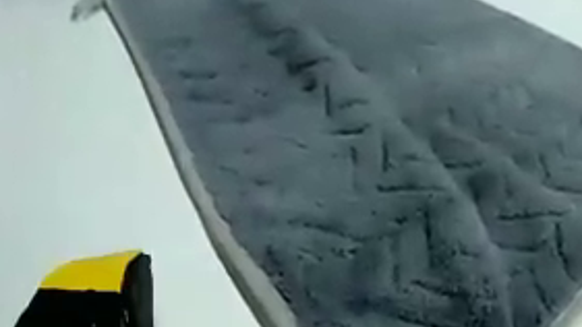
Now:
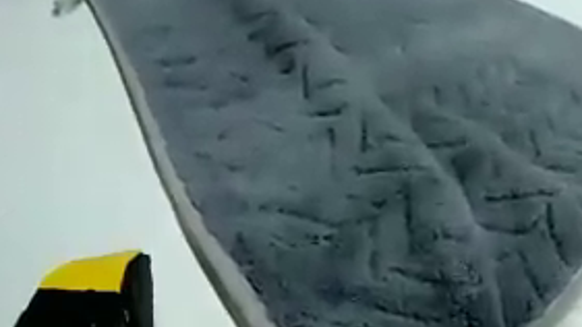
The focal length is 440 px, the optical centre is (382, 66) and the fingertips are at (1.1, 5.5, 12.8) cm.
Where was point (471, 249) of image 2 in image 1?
[486, 265]
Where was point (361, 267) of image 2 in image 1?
[384, 280]
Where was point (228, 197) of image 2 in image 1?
[257, 211]
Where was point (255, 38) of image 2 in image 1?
[276, 54]
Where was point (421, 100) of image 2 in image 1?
[438, 121]
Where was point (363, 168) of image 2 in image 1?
[385, 186]
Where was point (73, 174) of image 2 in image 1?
[99, 183]
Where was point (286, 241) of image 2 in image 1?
[314, 254]
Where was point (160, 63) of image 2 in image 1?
[182, 74]
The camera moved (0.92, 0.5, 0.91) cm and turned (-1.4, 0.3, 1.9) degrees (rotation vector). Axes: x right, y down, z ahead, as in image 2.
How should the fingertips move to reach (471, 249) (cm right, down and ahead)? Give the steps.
Same point in image 1: (486, 265)
Lens distortion: too large to triangulate
Estimated depth ≈ 13.7 cm
Right of the camera ≈ 3.0 cm
Down from the camera ≈ 6.2 cm
Offset = (right, down, depth) − fingertips = (3.0, 6.2, 13.7) − (1.1, 5.5, 12.8) = (1.9, 0.7, 0.9) cm
Is that point where the fingertips would close? maybe
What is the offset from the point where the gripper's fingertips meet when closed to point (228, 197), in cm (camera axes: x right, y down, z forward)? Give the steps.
Same point in image 1: (257, 211)
Lens distortion: too large to triangulate
Estimated depth ≈ 14.8 cm
Right of the camera ≈ -5.6 cm
Down from the camera ≈ 4.8 cm
Offset = (right, down, depth) − fingertips = (-5.6, 4.8, 14.8) − (1.1, 5.5, 12.8) = (-6.7, -0.7, 2.0) cm
Is that point where the fingertips would close? no
